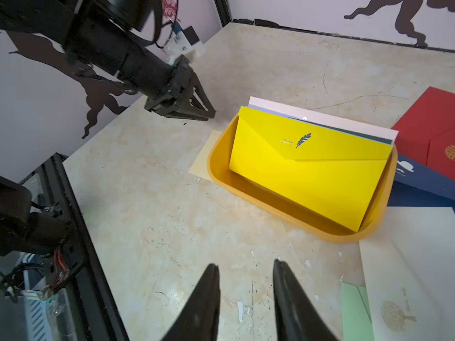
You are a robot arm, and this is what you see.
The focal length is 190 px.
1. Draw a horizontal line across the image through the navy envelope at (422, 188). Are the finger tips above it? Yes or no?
No.
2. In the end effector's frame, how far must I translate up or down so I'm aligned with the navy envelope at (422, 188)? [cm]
Shift 5.4 centimeters down.
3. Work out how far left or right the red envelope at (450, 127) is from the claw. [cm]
My estimate is 32.0 centimeters to the right.
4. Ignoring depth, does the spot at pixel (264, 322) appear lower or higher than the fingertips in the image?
In the image, the spot at pixel (264, 322) appears lower than the fingertips.
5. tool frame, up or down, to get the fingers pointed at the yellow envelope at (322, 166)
The gripper should go down.
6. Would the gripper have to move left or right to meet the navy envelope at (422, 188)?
Hmm, right.
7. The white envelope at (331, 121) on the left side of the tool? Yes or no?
no
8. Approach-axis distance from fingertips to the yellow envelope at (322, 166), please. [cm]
17.0 centimeters more.
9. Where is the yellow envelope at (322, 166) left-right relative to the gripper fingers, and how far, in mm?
101 millimeters to the right or so.
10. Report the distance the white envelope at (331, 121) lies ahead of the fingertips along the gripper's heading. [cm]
20.5 centimeters more.
